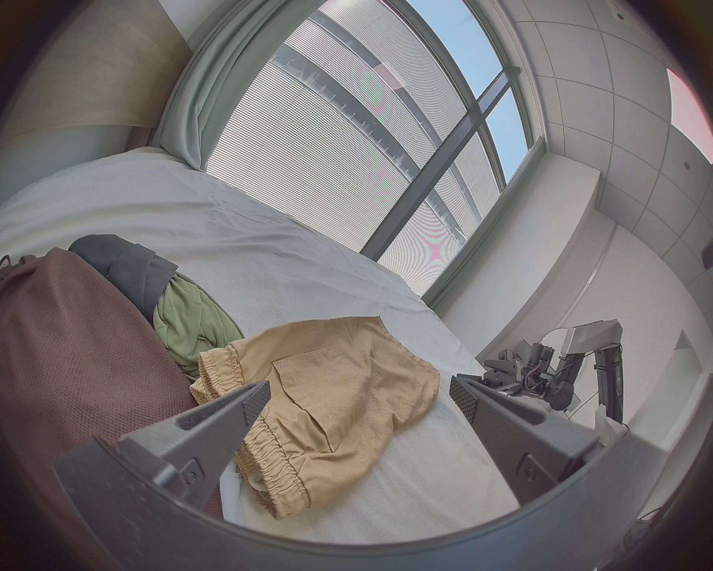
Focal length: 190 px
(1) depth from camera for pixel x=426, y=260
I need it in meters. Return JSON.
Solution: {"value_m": 1.90}
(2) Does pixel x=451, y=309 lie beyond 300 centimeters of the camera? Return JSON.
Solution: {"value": false}
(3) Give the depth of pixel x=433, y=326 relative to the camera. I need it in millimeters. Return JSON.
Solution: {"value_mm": 1017}
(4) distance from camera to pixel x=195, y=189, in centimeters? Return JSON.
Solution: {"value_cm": 47}
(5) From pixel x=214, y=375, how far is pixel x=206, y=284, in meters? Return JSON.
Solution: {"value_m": 0.19}
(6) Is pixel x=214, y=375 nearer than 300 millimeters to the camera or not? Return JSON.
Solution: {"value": true}
